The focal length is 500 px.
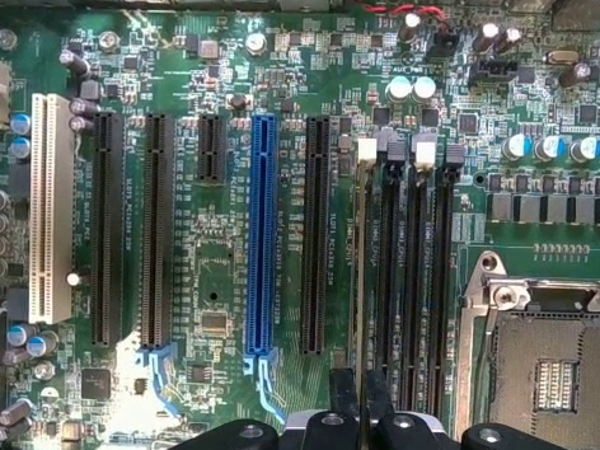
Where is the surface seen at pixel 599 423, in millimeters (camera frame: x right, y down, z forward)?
(117, 78, 187)

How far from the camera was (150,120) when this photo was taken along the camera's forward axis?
190 mm

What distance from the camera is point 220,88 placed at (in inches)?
7.79

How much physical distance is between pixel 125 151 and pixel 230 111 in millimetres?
44

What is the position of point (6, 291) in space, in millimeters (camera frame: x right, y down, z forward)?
(-117, 27, 201)

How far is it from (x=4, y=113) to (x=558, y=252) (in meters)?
0.222

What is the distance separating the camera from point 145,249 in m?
0.192

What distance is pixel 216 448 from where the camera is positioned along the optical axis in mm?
97

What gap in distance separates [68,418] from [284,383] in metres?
0.089

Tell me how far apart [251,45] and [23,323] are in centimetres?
14.1

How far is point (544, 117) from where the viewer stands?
0.190 metres

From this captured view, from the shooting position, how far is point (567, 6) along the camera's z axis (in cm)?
17.7

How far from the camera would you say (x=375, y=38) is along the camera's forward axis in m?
0.194

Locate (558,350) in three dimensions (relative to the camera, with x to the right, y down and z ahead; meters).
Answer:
(0.100, 0.049, 0.188)

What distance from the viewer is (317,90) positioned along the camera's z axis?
0.642ft

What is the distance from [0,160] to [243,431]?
161 mm

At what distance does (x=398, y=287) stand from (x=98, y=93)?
139 millimetres

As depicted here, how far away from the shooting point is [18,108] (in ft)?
0.662
